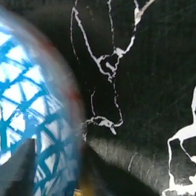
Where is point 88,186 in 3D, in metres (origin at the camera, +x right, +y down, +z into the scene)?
(-0.003, 0.031, 0.098)

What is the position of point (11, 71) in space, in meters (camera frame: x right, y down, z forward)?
(-0.046, -0.014, 0.148)

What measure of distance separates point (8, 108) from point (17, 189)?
8.1cm

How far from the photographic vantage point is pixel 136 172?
0.521 ft

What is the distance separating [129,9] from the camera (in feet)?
0.45

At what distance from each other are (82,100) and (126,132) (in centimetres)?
2.9

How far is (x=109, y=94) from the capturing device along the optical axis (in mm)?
152

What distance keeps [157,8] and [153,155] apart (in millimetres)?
73

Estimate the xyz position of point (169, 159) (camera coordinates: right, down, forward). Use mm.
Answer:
(37, 32, 151)

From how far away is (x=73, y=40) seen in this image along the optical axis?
15.0cm

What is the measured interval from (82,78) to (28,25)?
42mm

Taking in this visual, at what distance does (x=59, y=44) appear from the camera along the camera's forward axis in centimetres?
15.3

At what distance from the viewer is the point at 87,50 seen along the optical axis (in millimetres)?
149

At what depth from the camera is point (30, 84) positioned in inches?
5.76

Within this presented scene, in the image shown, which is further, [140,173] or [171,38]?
[140,173]

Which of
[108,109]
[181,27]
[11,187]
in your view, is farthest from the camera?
[108,109]

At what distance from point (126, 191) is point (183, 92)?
73 mm

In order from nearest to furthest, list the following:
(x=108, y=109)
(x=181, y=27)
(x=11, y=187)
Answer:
(x=11, y=187)
(x=181, y=27)
(x=108, y=109)

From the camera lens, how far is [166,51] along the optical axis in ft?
0.46

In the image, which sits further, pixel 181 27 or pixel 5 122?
pixel 5 122

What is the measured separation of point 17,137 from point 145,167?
0.236ft

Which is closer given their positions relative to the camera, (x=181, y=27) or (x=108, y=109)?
(x=181, y=27)

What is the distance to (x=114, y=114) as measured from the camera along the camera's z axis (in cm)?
15.4
